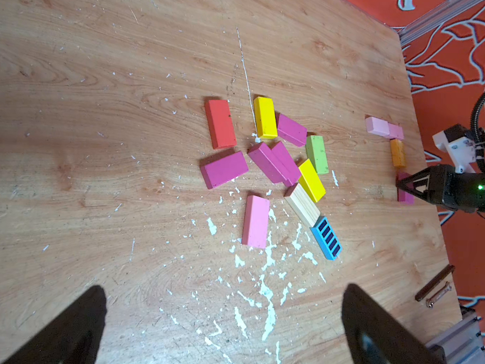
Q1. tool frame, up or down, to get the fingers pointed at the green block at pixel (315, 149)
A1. down

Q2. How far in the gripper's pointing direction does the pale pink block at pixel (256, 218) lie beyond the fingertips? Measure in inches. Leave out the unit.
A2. 7.1

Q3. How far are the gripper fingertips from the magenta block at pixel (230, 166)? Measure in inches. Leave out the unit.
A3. 8.4

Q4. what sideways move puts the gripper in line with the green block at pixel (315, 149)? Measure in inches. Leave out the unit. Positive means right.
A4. 5.9

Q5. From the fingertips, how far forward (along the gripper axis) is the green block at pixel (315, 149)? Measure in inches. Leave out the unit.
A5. 11.6

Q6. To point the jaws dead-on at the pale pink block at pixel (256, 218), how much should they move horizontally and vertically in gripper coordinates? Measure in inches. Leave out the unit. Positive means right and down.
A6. (1.7, 4.4)

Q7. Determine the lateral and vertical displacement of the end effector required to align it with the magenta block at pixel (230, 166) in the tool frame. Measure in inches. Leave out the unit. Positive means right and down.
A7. (0.4, 2.1)

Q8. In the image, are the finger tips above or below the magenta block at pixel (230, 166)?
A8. below

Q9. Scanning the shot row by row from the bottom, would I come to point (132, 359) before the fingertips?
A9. yes

